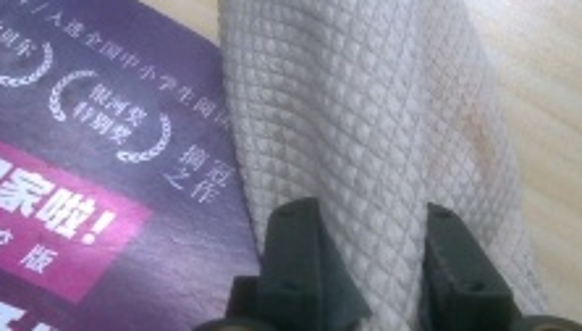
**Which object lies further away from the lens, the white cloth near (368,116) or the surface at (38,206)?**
Of the two, the white cloth near (368,116) and the surface at (38,206), the farther is the surface at (38,206).

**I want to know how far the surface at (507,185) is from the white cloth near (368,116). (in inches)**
Straight-line distance, the surface at (507,185) to the white cloth near (368,116): 1.8 inches.

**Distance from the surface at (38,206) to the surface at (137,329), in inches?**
Going straight from the surface at (137,329) to the surface at (38,206) covers 1.3 inches.

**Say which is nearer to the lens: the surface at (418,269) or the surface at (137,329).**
The nearer to the camera, of the surface at (418,269) and the surface at (137,329), is the surface at (418,269).

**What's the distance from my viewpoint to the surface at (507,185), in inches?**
In camera coordinates, the surface at (507,185) has a depth of 4.5 inches.

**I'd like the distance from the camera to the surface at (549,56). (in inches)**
The depth of the surface at (549,56) is 6.2 inches.

